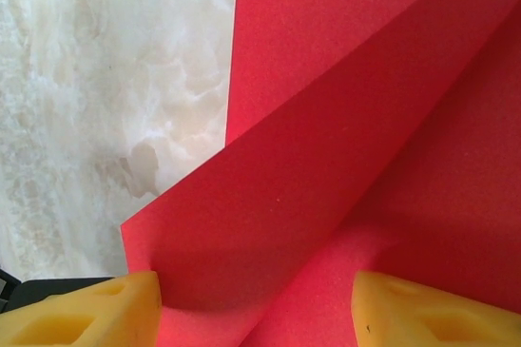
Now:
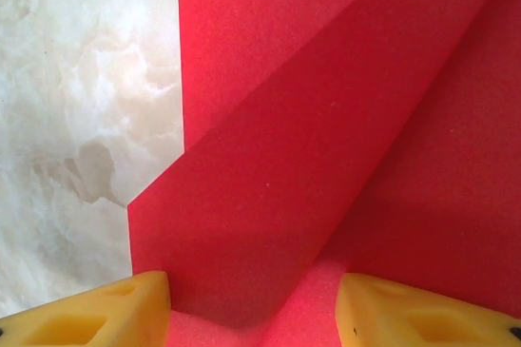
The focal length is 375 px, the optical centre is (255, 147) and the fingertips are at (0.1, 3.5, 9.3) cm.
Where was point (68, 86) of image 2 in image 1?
[126, 95]
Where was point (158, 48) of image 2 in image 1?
[196, 61]
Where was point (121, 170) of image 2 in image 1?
[163, 168]
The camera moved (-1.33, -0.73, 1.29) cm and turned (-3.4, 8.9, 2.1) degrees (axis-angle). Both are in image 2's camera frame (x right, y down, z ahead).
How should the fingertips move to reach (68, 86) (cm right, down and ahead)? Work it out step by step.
Same point in image 1: (126, 95)
Lens distortion: small
Without the rotation = (126, 95) rotated by (3.4, -8.9, -2.1) degrees = (52, 74)
Parallax in x = 52 - 68 = -16 px
Pixels from centre = 52 - 255 = -203 px
Depth = (focal length * move right - pixels from centre * move ahead) / parallax = (375 * (-1.33) - (-203) * 1.29) / (-16) = (-498.75 - (-261.87)) / (-16) = -236.88 / (-16) = 14.8 cm
Right of the camera = (x - centre x) * depth / focal length = (68 - 255) * 14.8 / 375 = -7.4 cm
Down from the camera = (y - centre y) * depth / focal length = (86 - 147) * 14.8 / 375 = -2.4 cm
Offset = (right, down, depth) - fingertips = (-7.4, -2.4, 14.8) - (0.1, 3.5, 9.3) = (-7.5, -5.9, 5.5) cm
Would the fingertips close on that exact spot? no
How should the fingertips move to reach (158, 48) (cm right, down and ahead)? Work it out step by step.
Same point in image 1: (196, 61)
Lens distortion: small
Without the rotation = (196, 61) rotated by (3.4, -8.9, -2.1) degrees = (129, 37)
Parallax in x = 129 - 158 = -29 px
Pixels from centre = 129 - 255 = -126 px
Depth = (focal length * move right - pixels from centre * move ahead) / parallax = (375 * (-1.33) - (-126) * 1.29) / (-29) = (-498.75 - (-162.54)) / (-29) = -336.21 / (-29) = 11.6 cm
Right of the camera = (x - centre x) * depth / focal length = (158 - 255) * 11.6 / 375 = -3.0 cm
Down from the camera = (y - centre y) * depth / focal length = (48 - 147) * 11.6 / 375 = -3.1 cm
Offset = (right, down, depth) - fingertips = (-3.0, -3.1, 11.6) - (0.1, 3.5, 9.3) = (-3.1, -6.6, 2.3) cm
Would the fingertips close on that exact spot? no
